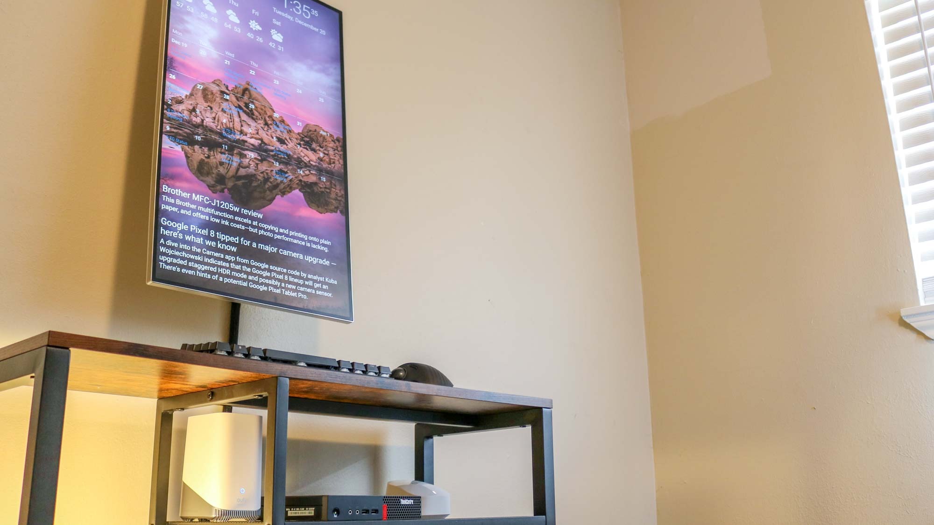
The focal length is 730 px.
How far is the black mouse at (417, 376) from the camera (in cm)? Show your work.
Edge pixels: (389, 375), (453, 384)
Real size ≈ 13.9 cm
Apparent size = √((453 - 389)² + (384 - 375)²) = 65 px
Distance from the camera = focal length · real size / apparent size = 730 · 13.9 / 65 = 156.1 cm
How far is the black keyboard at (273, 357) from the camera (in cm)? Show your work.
Edge pixels: (184, 344), (391, 371)
Real size ≈ 34.2 cm
Apparent size = √((391 - 184)² + (371 - 344)²) = 209 px
Distance from the camera = focal length · real size / apparent size = 730 · 34.2 / 209 = 119.5 cm
